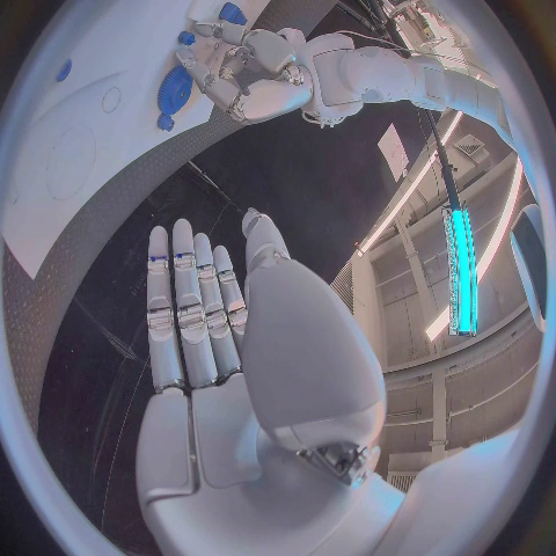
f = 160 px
### what is distance of the point at x=220, y=155 to the camera
Use a full sentence.
The point at x=220, y=155 has a depth from the camera of 33.0 in.

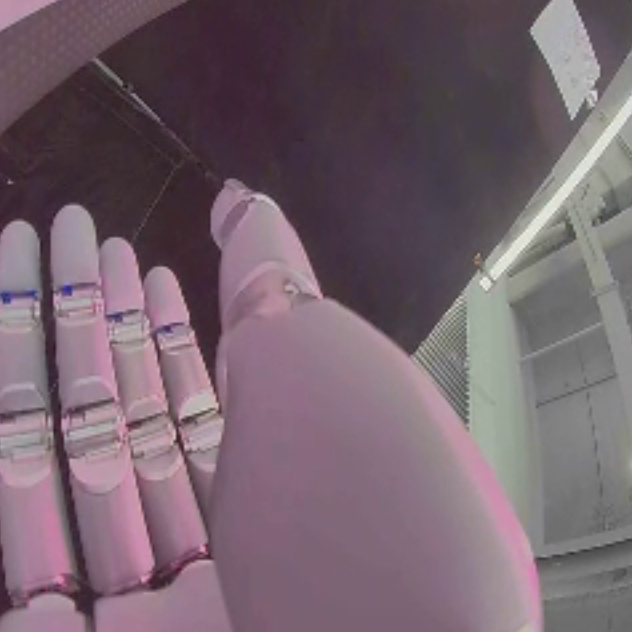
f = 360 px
### what is distance of the point at x=188, y=222 to the camera
Use a full sentence.
The point at x=188, y=222 has a depth from the camera of 35.4 in.

